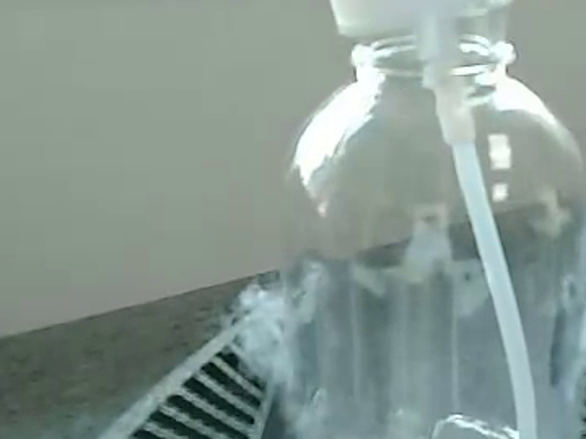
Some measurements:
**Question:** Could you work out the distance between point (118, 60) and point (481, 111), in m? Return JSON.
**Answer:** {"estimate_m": 0.370}

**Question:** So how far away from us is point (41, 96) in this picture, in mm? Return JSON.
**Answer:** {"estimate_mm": 423}

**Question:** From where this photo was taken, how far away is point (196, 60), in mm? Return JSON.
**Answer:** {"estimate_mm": 450}

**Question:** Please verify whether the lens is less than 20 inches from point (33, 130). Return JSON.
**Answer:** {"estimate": true}

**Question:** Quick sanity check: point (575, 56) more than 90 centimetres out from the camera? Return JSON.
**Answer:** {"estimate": false}

